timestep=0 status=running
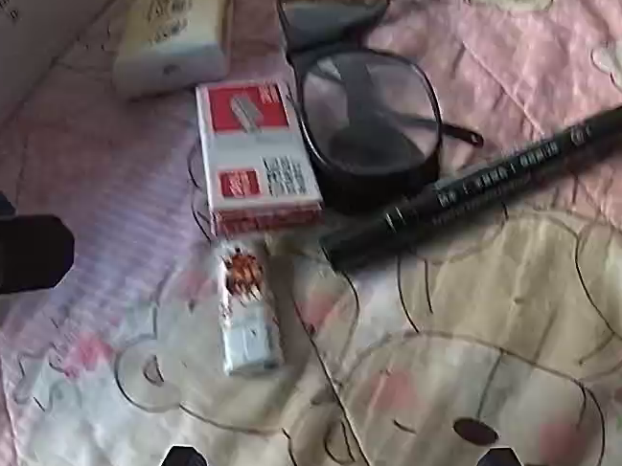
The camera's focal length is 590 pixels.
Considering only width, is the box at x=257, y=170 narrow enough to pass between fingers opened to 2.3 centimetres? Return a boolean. false
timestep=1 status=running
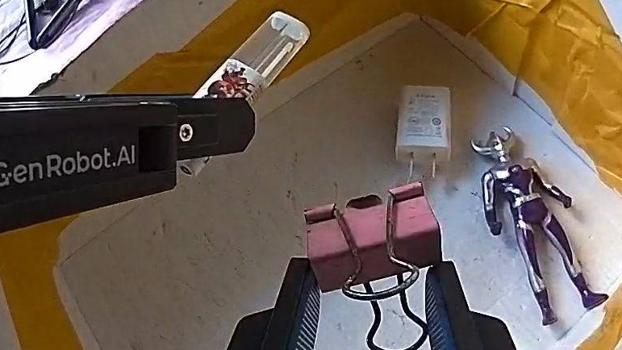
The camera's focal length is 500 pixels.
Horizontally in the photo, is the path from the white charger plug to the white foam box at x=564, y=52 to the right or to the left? right
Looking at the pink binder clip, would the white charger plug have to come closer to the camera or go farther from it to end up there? closer
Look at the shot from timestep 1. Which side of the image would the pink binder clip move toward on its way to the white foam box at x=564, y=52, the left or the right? right
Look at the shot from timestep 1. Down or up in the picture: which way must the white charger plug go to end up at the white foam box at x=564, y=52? up
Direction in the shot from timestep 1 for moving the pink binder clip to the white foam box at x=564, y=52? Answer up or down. up
